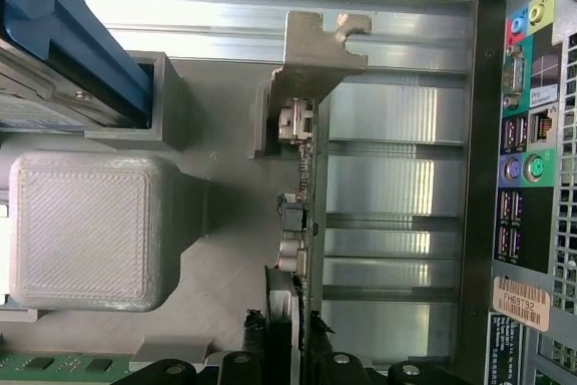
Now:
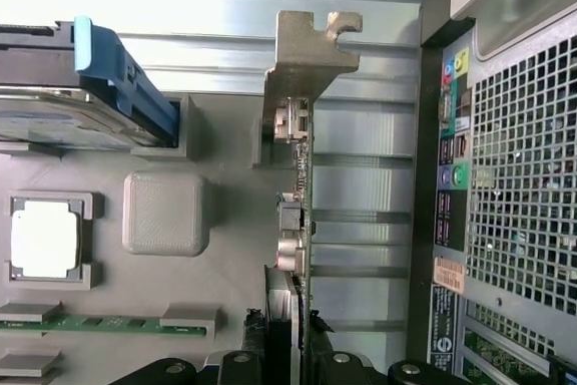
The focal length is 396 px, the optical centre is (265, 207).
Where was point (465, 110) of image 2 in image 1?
[547, 77]
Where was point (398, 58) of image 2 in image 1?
[443, 15]
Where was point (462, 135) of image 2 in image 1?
[542, 112]
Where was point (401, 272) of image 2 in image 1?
[446, 295]
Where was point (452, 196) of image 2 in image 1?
[523, 195]
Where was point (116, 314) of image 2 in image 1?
[74, 351]
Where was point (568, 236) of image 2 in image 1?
out of view
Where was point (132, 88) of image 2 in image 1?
[43, 6]
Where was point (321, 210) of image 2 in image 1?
[338, 213]
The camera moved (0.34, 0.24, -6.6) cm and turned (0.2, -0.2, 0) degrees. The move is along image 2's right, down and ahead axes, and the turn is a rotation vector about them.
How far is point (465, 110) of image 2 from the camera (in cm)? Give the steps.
Same point in image 1: (547, 77)
Lens distortion: small
Corrected for the turn = (547, 77) rotated by (-0.2, 0.2, 0) degrees = (549, 78)
Parallax in x = 549 - 465 = 84 px
Pixels from centre = 549 - 265 = 284 px
Depth = (focal length * move right - pixels from centre * move ahead) / parallax = (396 * 0.34 - 284 * (-6.6)) / 84 = (134.64 - (-1874.4)) / 84 = 2009.04 / 84 = 23.9 cm
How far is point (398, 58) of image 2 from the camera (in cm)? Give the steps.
Same point in image 1: (443, 15)
Lens distortion: small
Corrected for the turn = (443, 15) rotated by (-0.2, 0.2, 0) degrees = (444, 16)
Parallax in x = 444 - 398 = 46 px
Pixels from centre = 444 - 265 = 179 px
Depth = (focal length * move right - pixels from centre * move ahead) / parallax = (396 * 0.34 - 179 * (-6.6)) / 46 = (134.64 - (-1181.4)) / 46 = 1316.04 / 46 = 28.6 cm
